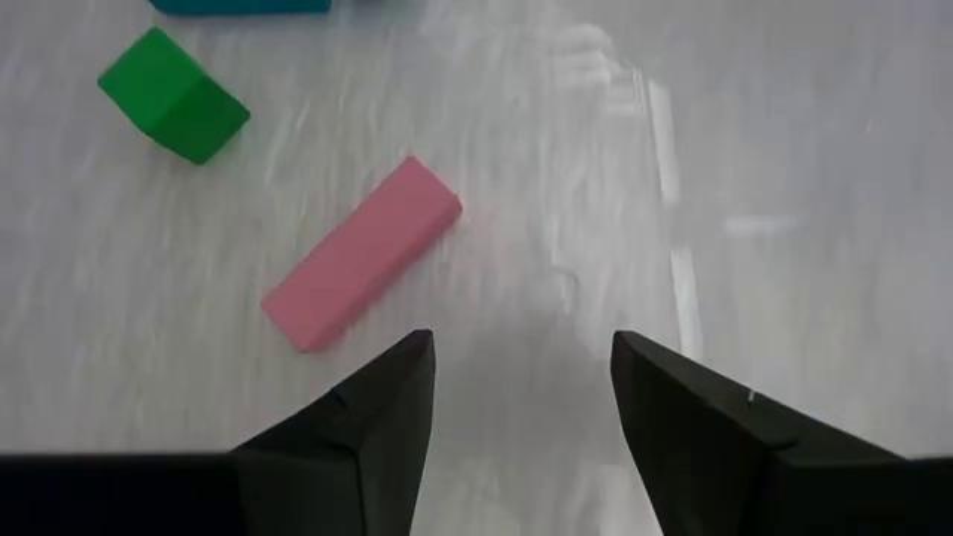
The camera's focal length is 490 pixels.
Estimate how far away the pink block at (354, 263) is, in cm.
16.6
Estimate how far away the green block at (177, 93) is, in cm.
16.3
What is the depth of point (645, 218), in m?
0.17
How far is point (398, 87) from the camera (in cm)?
19.0
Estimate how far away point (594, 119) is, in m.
0.18
